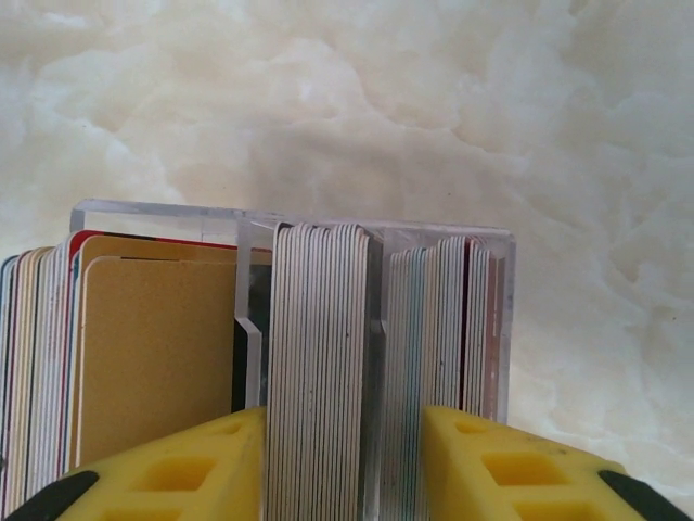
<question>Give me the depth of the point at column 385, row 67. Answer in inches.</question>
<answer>6.0 inches</answer>
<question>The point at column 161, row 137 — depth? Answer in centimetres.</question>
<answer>15.0 centimetres</answer>
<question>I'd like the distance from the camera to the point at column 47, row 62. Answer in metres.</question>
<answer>0.149 metres</answer>
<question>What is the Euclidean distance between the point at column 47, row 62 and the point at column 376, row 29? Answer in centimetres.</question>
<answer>11.7 centimetres</answer>
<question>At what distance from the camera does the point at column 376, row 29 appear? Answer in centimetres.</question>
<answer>15.3 centimetres</answer>
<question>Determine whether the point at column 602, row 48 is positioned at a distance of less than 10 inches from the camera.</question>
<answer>Yep</answer>
